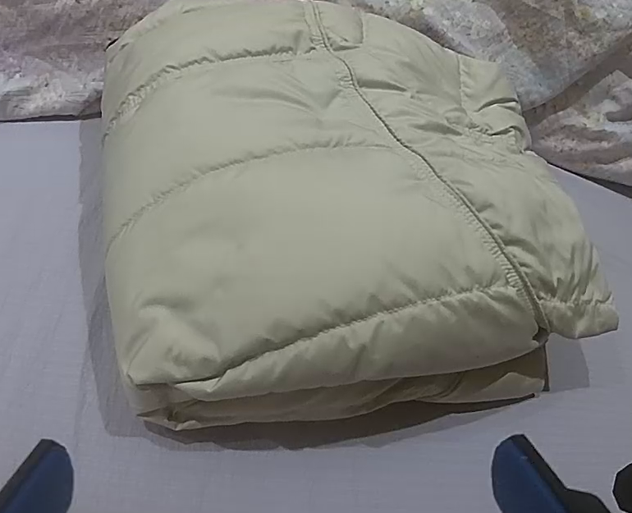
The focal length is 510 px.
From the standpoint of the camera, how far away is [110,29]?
373mm

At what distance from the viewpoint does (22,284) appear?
0.903 ft

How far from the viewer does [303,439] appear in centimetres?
24.9

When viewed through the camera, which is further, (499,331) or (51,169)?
(51,169)

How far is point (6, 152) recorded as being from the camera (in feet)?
1.158

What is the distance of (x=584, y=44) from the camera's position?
0.443 meters

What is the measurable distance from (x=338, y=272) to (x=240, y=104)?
0.372 feet

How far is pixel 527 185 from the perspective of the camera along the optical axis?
0.274 metres

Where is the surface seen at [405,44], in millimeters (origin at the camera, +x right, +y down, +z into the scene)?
(63, -146, 323)

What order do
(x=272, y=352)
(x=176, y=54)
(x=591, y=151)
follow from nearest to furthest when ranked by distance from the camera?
(x=272, y=352), (x=176, y=54), (x=591, y=151)

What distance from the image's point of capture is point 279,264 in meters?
0.222

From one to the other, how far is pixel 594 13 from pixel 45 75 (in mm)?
532

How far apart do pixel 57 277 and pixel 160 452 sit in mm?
131

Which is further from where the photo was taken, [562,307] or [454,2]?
[454,2]

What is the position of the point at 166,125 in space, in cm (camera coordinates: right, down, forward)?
(-8.2, -7.4, 26.6)

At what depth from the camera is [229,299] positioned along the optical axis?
0.716 ft

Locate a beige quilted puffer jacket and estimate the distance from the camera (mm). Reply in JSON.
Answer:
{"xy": [330, 212], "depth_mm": 233}

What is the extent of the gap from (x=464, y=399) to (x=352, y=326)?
0.355ft
